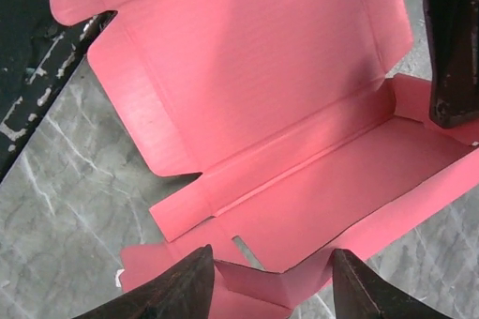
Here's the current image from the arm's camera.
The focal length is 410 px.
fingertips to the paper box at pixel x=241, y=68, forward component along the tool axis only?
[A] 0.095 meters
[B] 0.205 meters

A

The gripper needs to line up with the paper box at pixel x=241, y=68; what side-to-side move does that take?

Left by 0.017 meters.

